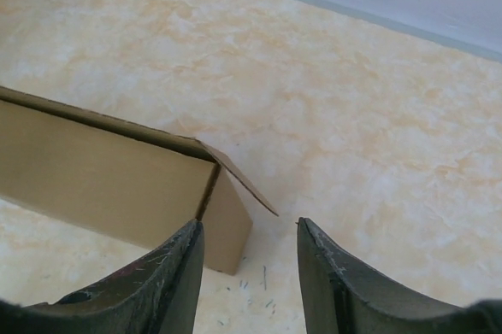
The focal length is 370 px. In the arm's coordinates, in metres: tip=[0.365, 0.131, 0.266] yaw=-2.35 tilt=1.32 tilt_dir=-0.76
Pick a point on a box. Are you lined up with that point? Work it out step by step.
Box: pixel (122, 178)
Where the gripper would land, going straight down: (264, 304)
Error right in the image ≈ -0.084 m
Error up in the image ≈ 0.051 m
Image right, in the arm's axes = (cos(yaw), sin(yaw)) = (cos(-2.35), sin(-2.35)) = (-0.703, -0.711)
Image up, in the arm's axes = (-sin(yaw), cos(yaw)) = (0.711, -0.703)
Move = error right × image right + error up × image up = -0.084 × (-0.703, -0.711) + 0.051 × (0.711, -0.703) = (0.095, 0.024) m
Goal = tip + move = (0.365, 0.131) + (0.095, 0.024) = (0.460, 0.155) m
Length of the move = √(0.095² + 0.024²) = 0.098 m
Lined up (within 0.02 m)? 0.098 ≥ 0.02, so no
